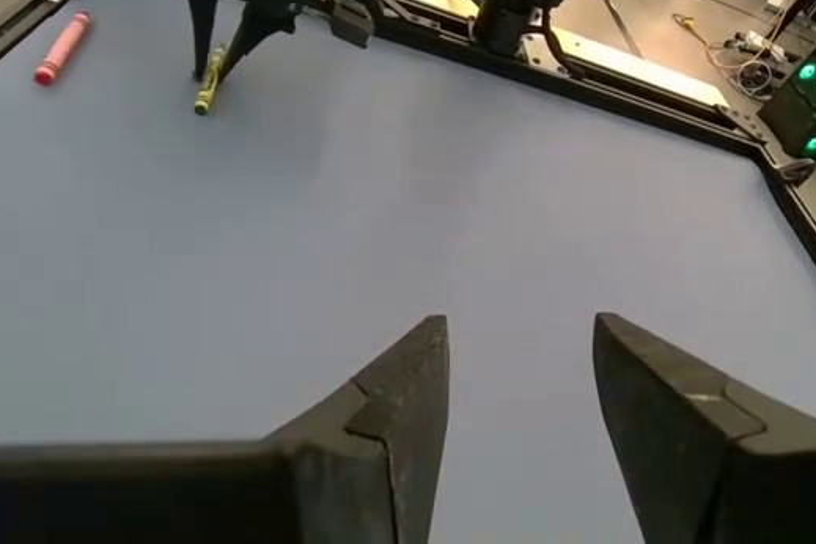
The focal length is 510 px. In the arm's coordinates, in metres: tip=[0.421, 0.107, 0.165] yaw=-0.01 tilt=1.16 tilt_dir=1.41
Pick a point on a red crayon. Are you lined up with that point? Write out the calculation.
Red crayon: at (47, 71)
Where the gripper would land if lowered vertically: below the picture
Error right in the picture ≈ -0.246 m
Error up in the picture ≈ 0.247 m
Picture right, in the arm's axes = (cos(yaw), sin(yaw)) = (cos(-0.01), sin(-0.01)) = (1.000, -0.010)
Picture up, in the arm's axes = (-sin(yaw), cos(yaw)) = (0.010, 1.000)
Move = error right * picture right + error up * picture up = -0.246 * (1.000, -0.010) + 0.247 * (0.010, 1.000) = (-0.244, 0.249) m
New position = tip + move = (0.421, 0.107) + (-0.244, 0.249) = (0.177, 0.356) m
Distance to move = sqrt((-0.244)^2 + 0.249^2) = 0.349 m
Lined up (within 0.02 m)? 0.349 >= 0.02, so no
